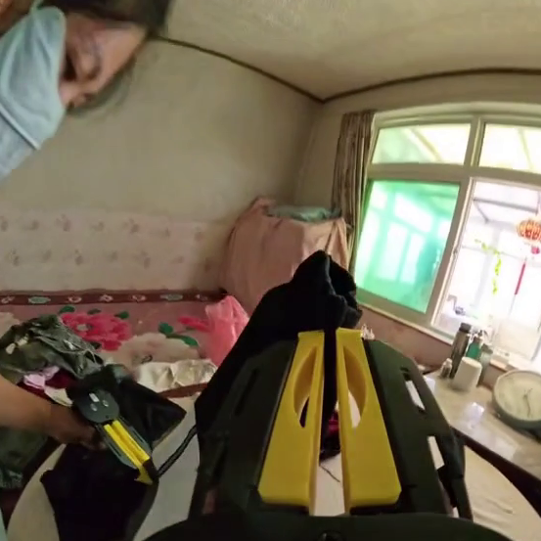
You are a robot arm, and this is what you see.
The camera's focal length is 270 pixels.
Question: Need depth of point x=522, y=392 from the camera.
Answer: Somewhere near 75.0 centimeters.

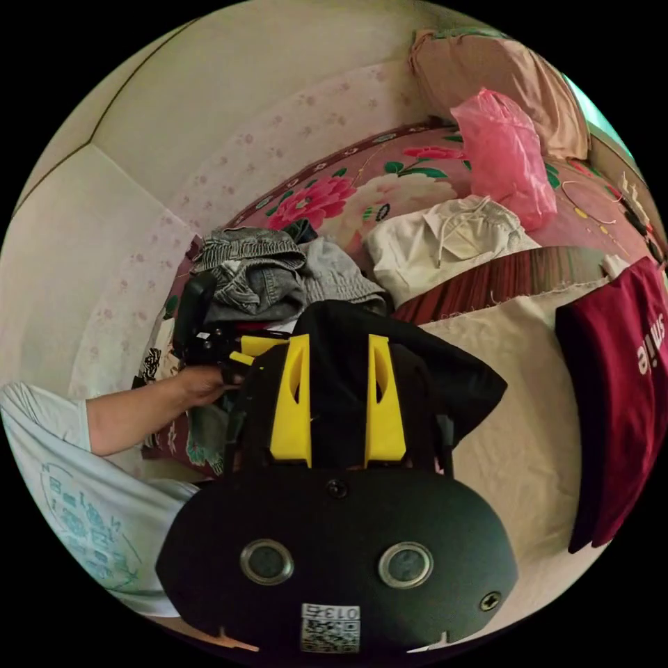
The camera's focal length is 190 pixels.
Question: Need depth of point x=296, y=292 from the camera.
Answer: Somewhere near 29.8 centimeters.

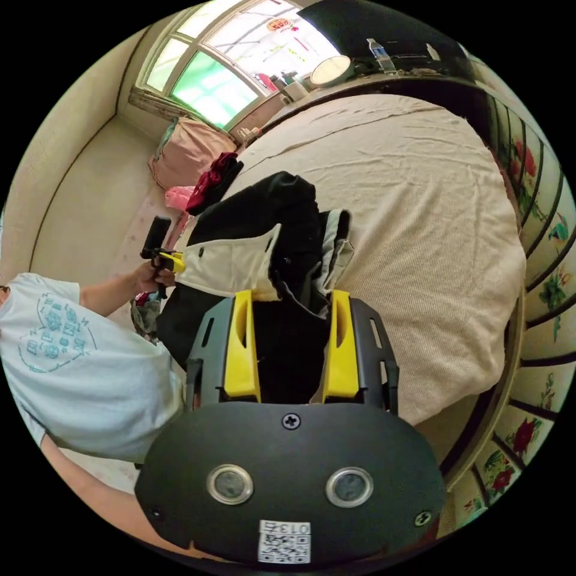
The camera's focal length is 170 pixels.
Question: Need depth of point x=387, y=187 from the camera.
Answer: Somewhere near 18.5 centimeters.

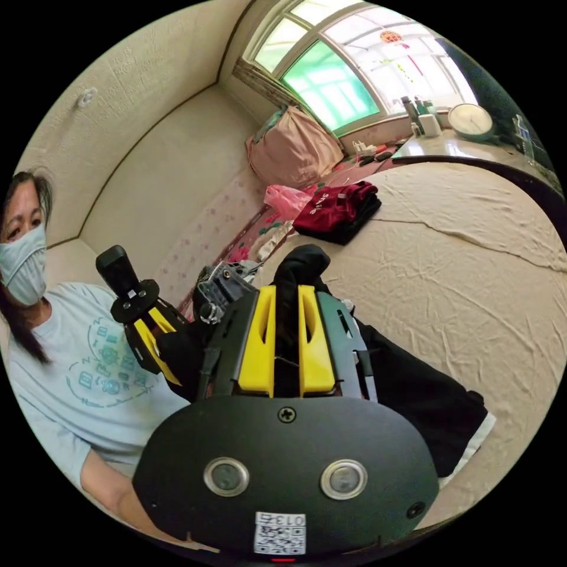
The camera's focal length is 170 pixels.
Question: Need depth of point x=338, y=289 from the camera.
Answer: Somewhere near 44.5 centimeters.

